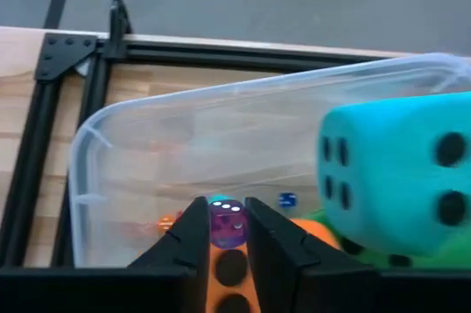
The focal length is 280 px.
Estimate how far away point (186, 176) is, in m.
0.30
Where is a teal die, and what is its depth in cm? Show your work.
Location: (402, 174)
Edges: (399, 99), (399, 253)
Size in pixels = 253 − 99 = 154 px
True size ≈ 7.7 cm
Distance = focal length × true size / size in pixels = 280 × 7.7 / 154 = 14.0 cm
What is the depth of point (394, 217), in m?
0.14
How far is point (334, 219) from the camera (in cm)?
17.8
